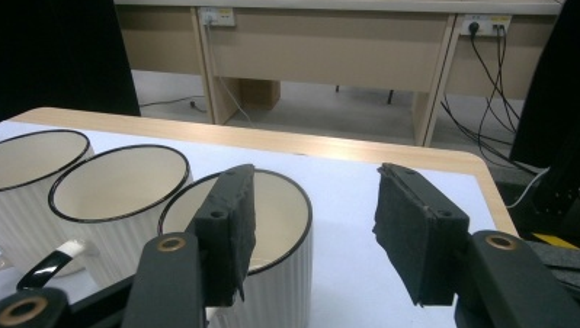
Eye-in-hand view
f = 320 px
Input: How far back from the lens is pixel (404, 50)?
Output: 144.4 cm
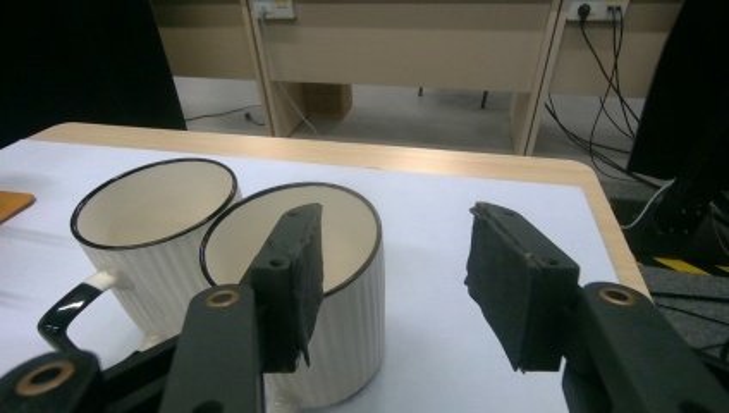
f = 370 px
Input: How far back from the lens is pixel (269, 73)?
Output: 171.7 cm
